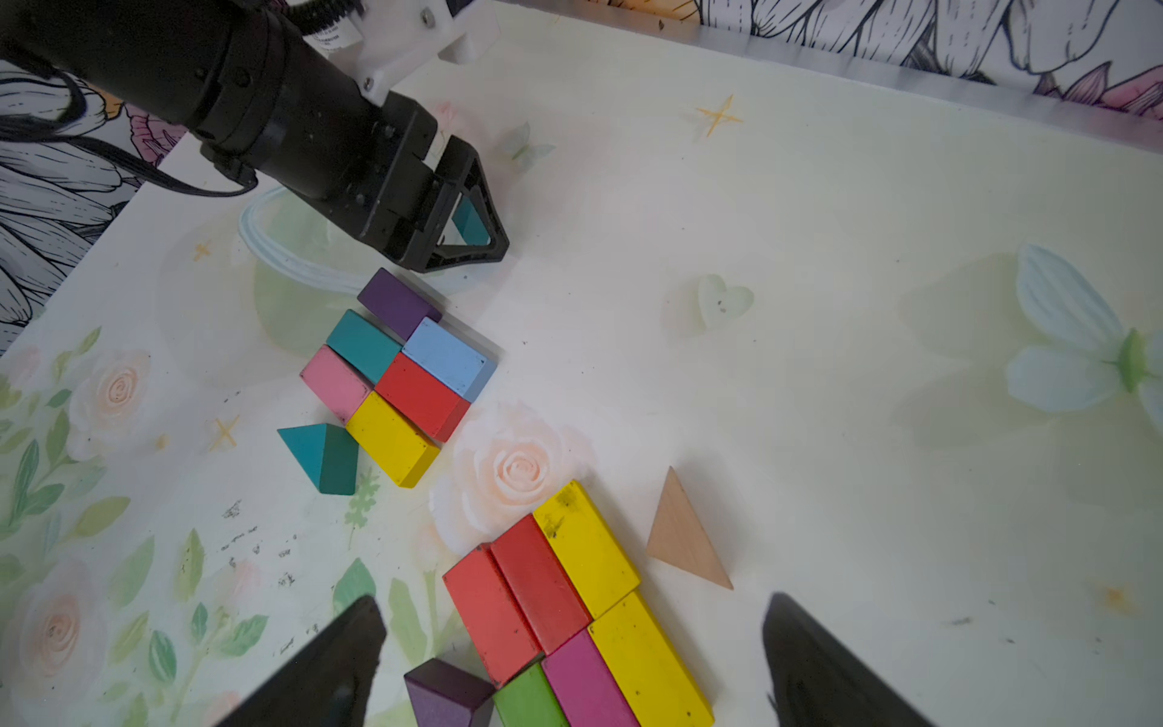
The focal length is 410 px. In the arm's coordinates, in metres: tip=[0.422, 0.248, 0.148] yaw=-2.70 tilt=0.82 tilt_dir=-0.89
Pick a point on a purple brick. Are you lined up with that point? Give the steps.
Purple brick: pixel (397, 302)
Going straight down, the gripper lands at: (630, 567)
Error right in the image ≈ -0.158 m
Error up in the image ≈ 0.155 m
Image right, in the arm's axes = (cos(yaw), sin(yaw)) = (cos(-2.70), sin(-2.70)) = (-0.904, -0.427)
Image up, in the arm's axes = (-sin(yaw), cos(yaw)) = (0.427, -0.904)
Move = error right · image right + error up · image up = -0.158 · (-0.904, -0.427) + 0.155 · (0.427, -0.904) = (0.209, -0.073) m
Goal = tip + move = (0.422, 0.248) + (0.209, -0.073) = (0.631, 0.175) m
Length of the move = √(0.209² + (-0.073)²) = 0.221 m
Lined up (within 0.02 m)? 0.221 ≥ 0.02, so no
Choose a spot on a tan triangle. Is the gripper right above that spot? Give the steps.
Tan triangle: pixel (684, 542)
Going straight down, the gripper lands at: (630, 567)
Error right in the image ≈ 0.027 m
Error up in the image ≈ 0.012 m
Image right, in the arm's axes = (cos(yaw), sin(yaw)) = (cos(-2.70), sin(-2.70)) = (-0.904, -0.427)
Image up, in the arm's axes = (-sin(yaw), cos(yaw)) = (0.427, -0.904)
Move = error right · image right + error up · image up = 0.027 · (-0.904, -0.427) + 0.012 · (0.427, -0.904) = (-0.019, -0.022) m
Goal = tip + move = (0.422, 0.248) + (-0.019, -0.022) = (0.403, 0.226) m
Length of the move = √((-0.019)² + (-0.022)²) = 0.029 m
Lined up (within 0.02 m)? 0.029 ≥ 0.02, so no
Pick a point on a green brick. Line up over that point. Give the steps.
Green brick: pixel (528, 698)
Going straight down, the gripper lands at: (630, 567)
Error right in the image ≈ -0.052 m
Error up in the image ≈ -0.057 m
Image right, in the arm's axes = (cos(yaw), sin(yaw)) = (cos(-2.70), sin(-2.70)) = (-0.904, -0.427)
Image up, in the arm's axes = (-sin(yaw), cos(yaw)) = (0.427, -0.904)
Move = error right · image right + error up · image up = -0.052 · (-0.904, -0.427) + (-0.057) · (0.427, -0.904) = (0.023, 0.074) m
Goal = tip + move = (0.422, 0.248) + (0.023, 0.074) = (0.445, 0.322) m
Length of the move = √(0.023² + 0.074²) = 0.077 m
Lined up already (within 0.02 m)? 0.077 ≥ 0.02, so no
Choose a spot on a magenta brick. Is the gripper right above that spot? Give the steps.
Magenta brick: pixel (585, 687)
Going straight down, the gripper lands at: (630, 567)
Error right in the image ≈ -0.024 m
Error up in the image ≈ -0.050 m
Image right, in the arm's axes = (cos(yaw), sin(yaw)) = (cos(-2.70), sin(-2.70)) = (-0.904, -0.427)
Image up, in the arm's axes = (-sin(yaw), cos(yaw)) = (0.427, -0.904)
Move = error right · image right + error up · image up = -0.024 · (-0.904, -0.427) + (-0.050) · (0.427, -0.904) = (0.000, 0.055) m
Goal = tip + move = (0.422, 0.248) + (0.000, 0.055) = (0.422, 0.303) m
Length of the move = √(0.000² + 0.055²) = 0.055 m
Lined up (within 0.02 m)? 0.055 ≥ 0.02, so no
